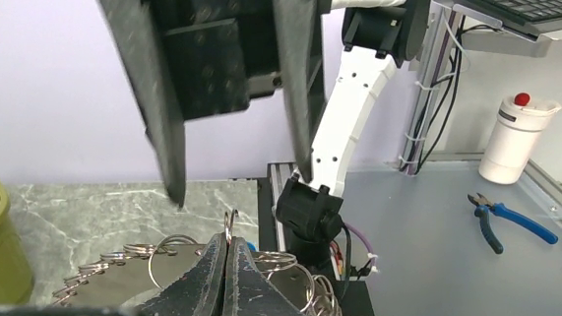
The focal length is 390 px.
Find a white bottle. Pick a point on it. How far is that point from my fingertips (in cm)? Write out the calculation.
Where the fingertips would meet: pixel (230, 245), depth ≈ 14.9 cm
White bottle: pixel (524, 118), depth ≈ 69.2 cm
Ahead = object depth − fingertip depth = 69.2 − 14.9 = 54.3 cm
Right of the fingertips ≈ 51.2 cm
Down from the fingertips ≈ -16.4 cm
Distance = √(ahead² + right² + down²) = √(54.3² + 51.2² + (-16.4)²) = 76.4 cm
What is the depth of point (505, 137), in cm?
73.1
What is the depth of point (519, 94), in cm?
70.8
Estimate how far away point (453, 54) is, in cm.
69.0
